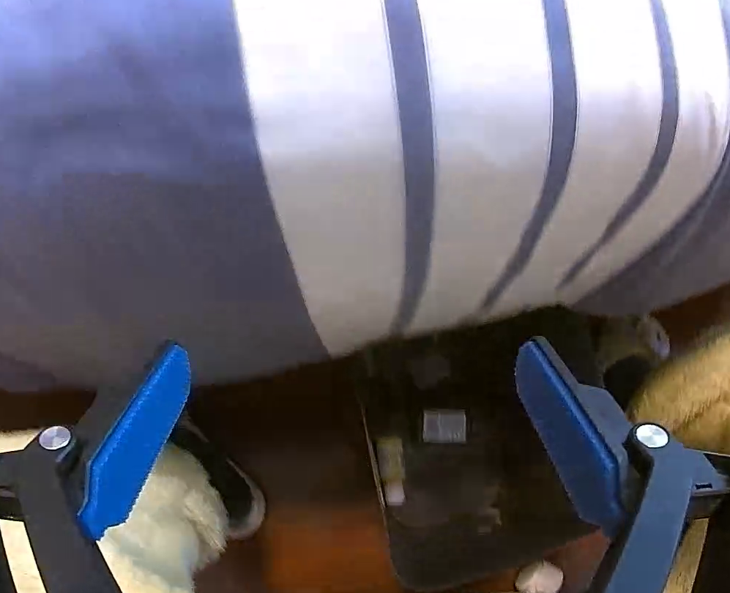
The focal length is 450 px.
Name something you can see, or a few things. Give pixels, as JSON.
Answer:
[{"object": "pale yellow bottle", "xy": [392, 471]}, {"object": "dark bin", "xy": [501, 527]}]

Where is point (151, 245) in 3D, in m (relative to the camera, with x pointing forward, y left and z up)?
(0.140, 0.072, 0.015)

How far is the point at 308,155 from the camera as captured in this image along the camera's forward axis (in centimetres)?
12.7

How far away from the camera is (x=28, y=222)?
121mm

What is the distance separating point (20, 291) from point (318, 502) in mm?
419

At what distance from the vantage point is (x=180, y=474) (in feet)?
1.00

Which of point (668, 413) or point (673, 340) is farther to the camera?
point (673, 340)

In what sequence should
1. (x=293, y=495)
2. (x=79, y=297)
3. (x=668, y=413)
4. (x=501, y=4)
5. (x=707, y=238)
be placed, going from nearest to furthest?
(x=501, y=4) → (x=79, y=297) → (x=707, y=238) → (x=668, y=413) → (x=293, y=495)

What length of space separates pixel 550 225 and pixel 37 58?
0.20 meters

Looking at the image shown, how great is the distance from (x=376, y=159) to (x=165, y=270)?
0.08 metres

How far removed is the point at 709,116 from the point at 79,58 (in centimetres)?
23.4

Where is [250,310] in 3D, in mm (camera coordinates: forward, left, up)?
(183, 47, -6)

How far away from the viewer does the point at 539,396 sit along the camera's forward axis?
109 mm

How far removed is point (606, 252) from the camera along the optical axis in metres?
0.22

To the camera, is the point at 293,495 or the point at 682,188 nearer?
the point at 682,188

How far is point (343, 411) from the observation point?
512 mm

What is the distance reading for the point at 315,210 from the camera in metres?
0.14

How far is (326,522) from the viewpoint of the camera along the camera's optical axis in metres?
0.47
